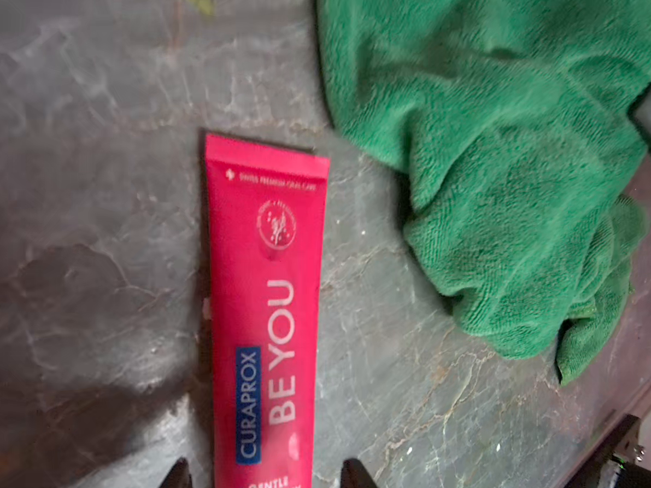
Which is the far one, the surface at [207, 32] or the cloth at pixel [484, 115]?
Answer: the cloth at pixel [484, 115]
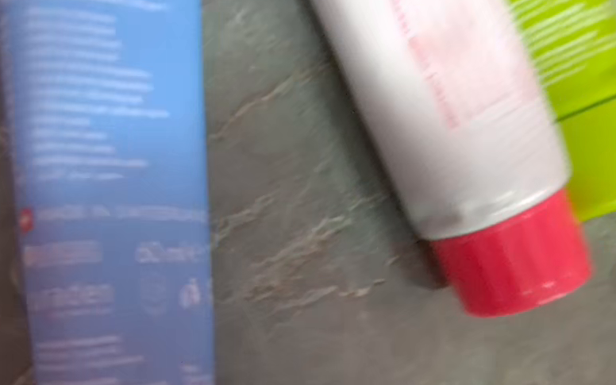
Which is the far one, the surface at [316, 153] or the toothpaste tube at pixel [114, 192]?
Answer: the surface at [316, 153]
